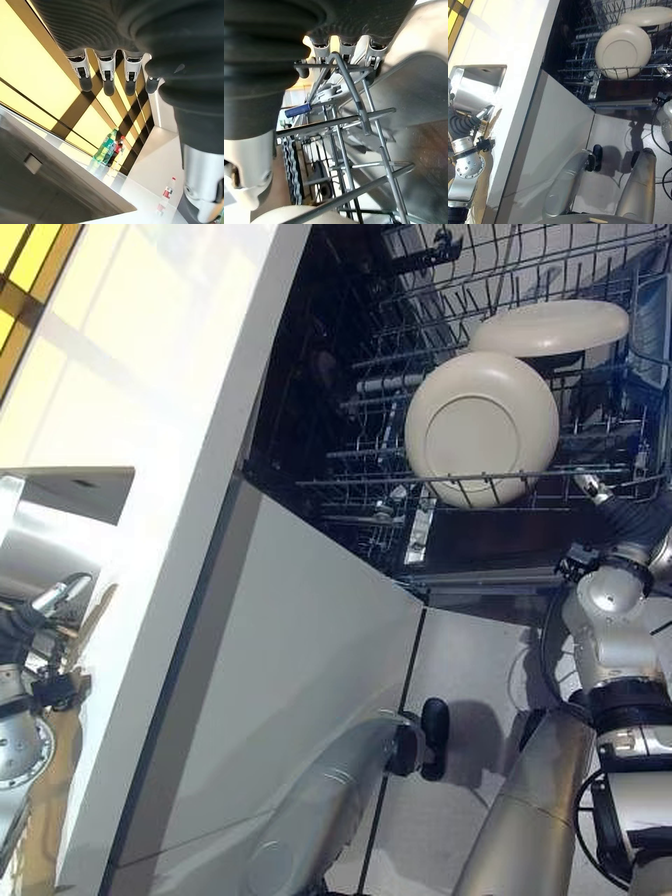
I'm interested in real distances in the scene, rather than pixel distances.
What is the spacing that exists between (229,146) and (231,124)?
1.6cm

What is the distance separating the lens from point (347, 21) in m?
0.075

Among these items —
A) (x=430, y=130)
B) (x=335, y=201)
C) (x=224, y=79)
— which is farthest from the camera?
(x=430, y=130)

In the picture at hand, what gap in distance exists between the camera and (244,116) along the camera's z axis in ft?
0.210

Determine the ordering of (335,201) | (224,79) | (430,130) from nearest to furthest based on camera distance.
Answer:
(224,79)
(335,201)
(430,130)

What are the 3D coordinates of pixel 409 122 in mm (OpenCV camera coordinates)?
(89, 14, 184)

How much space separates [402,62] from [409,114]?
6.0 centimetres

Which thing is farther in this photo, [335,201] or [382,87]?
[382,87]

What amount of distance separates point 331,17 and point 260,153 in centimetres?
7.9

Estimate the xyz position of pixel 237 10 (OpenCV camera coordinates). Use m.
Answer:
(-0.028, -0.029, 0.042)

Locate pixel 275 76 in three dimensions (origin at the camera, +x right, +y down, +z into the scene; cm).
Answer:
(-2.5, -1.5, 6.0)

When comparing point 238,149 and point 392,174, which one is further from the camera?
point 392,174

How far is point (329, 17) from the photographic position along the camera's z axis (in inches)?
2.68

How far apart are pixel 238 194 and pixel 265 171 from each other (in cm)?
2.3

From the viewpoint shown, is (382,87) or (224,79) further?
(382,87)

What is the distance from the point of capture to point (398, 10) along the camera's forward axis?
2.93 inches

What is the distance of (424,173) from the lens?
7.34 inches

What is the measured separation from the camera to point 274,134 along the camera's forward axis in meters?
0.085

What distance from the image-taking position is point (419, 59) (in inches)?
6.02

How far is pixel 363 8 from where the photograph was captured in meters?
0.069

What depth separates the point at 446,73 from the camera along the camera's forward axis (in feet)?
0.454

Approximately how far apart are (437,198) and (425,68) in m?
0.156
